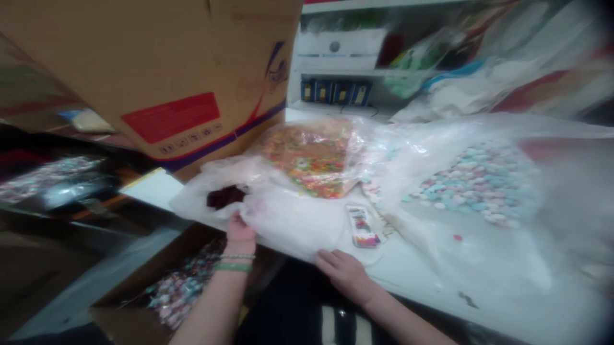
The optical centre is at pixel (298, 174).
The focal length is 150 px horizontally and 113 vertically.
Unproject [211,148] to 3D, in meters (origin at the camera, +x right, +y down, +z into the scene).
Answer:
(-0.295, -0.117, 0.517)

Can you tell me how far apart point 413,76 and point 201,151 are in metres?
1.101

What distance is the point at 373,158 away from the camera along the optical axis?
0.549 metres

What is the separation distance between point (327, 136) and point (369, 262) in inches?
24.32

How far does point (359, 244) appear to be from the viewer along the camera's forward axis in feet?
1.308

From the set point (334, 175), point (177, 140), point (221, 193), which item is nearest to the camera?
point (177, 140)

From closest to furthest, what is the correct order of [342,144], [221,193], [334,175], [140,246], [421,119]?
[221,193], [334,175], [342,144], [421,119], [140,246]

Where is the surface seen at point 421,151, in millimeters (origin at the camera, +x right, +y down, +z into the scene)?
(365, -91, 450)

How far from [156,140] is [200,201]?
0.242 metres

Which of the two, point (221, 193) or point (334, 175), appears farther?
point (334, 175)

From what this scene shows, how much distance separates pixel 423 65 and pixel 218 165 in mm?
1144

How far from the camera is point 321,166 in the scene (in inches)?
24.90

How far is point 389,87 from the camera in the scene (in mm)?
857

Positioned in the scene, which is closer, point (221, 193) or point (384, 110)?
point (221, 193)

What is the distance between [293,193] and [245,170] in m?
0.210

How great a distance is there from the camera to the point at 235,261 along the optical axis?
0.319 metres

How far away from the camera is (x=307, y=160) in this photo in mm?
673

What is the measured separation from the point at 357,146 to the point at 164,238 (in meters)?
1.471

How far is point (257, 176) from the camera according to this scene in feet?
1.679

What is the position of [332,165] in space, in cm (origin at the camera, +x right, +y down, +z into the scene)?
(14.3, -4.8, 63.6)

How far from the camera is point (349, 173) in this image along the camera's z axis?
536mm

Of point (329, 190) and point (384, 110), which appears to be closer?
point (329, 190)

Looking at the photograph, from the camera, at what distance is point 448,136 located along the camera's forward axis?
1.531ft
